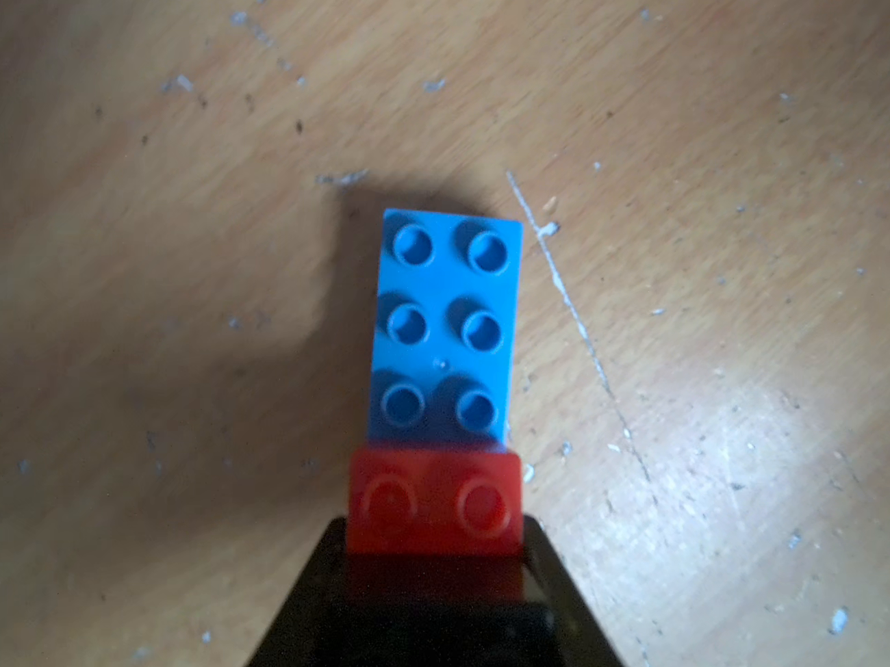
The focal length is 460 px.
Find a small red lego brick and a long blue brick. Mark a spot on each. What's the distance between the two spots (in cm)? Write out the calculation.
Small red lego brick: pixel (433, 501), depth ~ 8.4 cm
Long blue brick: pixel (451, 259), depth ~ 10.1 cm
Gap across the image ~ 4.2 cm
Depth gap = 10.1 - 8.4 = 1.7 cm
Straight-line distance = sqrt(gap across the image**2 + depth gap**2) = sqrt(4.2**2 + 1.7**2) = 4.5 cm
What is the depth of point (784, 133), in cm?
12.4
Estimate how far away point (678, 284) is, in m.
0.124
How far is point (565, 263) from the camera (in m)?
0.123
